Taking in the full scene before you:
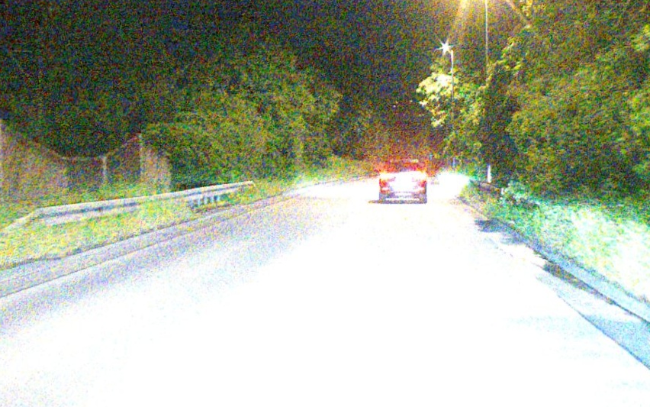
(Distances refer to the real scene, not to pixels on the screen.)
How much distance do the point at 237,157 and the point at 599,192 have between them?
25312 millimetres

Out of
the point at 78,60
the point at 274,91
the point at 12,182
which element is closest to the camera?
the point at 12,182

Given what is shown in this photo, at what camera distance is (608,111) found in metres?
16.2

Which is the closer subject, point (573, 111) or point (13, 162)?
point (573, 111)

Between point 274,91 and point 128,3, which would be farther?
point 274,91

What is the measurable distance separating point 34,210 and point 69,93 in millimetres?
26523

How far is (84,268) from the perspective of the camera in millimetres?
18747

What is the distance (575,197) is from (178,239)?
9526 millimetres

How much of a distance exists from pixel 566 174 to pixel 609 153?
2.30 feet

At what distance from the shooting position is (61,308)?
13.6 m

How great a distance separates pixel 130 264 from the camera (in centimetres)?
1916

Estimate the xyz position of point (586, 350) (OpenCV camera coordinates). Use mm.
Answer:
(2198, 1177, 10286)

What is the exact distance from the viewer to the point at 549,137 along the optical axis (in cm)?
1848

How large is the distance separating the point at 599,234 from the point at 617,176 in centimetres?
224

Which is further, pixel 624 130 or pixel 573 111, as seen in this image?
pixel 573 111

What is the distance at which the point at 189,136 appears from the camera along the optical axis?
38780 millimetres

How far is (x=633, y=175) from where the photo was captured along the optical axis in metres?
17.6

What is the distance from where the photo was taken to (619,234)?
1534 cm

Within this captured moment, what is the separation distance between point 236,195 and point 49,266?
24204 millimetres

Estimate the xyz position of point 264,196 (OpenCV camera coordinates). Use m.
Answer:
(-2.30, -0.26, 47.42)

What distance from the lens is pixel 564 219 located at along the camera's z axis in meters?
19.6

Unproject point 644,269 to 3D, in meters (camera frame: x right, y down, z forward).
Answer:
(3.42, 0.68, 13.04)

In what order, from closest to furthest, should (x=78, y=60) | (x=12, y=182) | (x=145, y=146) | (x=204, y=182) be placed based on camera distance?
(x=12, y=182)
(x=145, y=146)
(x=204, y=182)
(x=78, y=60)
